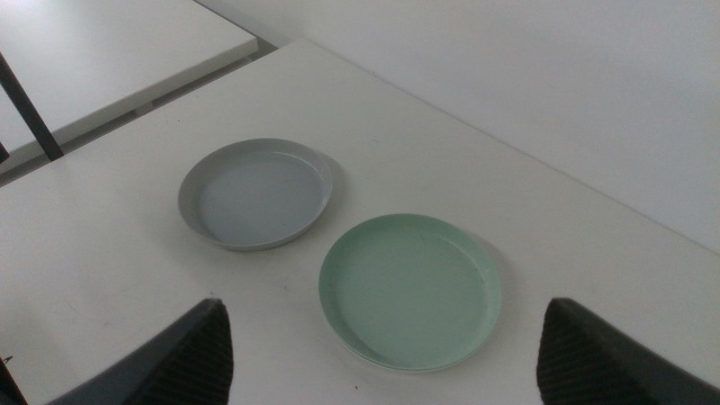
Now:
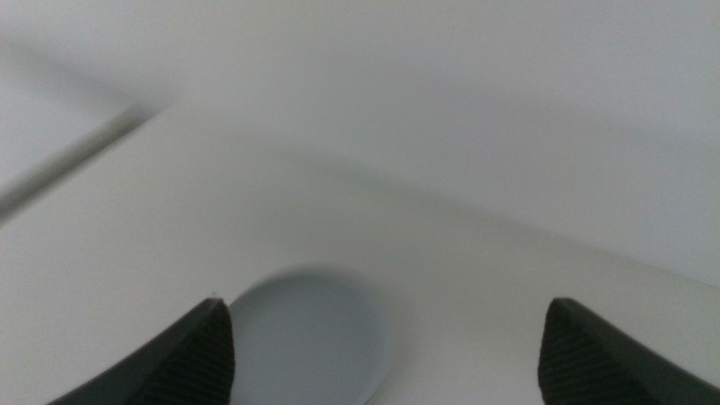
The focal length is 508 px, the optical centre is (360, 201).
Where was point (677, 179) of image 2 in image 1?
out of view
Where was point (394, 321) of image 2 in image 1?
[512, 286]
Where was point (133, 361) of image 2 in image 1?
on the gripper
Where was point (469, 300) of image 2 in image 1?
[598, 285]
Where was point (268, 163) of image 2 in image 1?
[409, 99]
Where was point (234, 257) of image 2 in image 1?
[363, 186]
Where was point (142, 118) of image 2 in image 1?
[294, 32]
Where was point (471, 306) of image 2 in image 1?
[599, 291]
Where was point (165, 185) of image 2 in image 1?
[309, 102]
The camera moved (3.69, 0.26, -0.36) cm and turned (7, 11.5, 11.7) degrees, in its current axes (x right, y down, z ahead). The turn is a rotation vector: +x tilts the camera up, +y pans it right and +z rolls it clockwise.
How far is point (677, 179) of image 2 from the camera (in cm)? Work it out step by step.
Match in image 1: out of view, so can't triangulate
Depth ~ 51.5 cm
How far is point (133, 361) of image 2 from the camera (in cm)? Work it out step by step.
Match in image 1: it moves with the camera, so can't triangulate
Depth ~ 8.7 cm
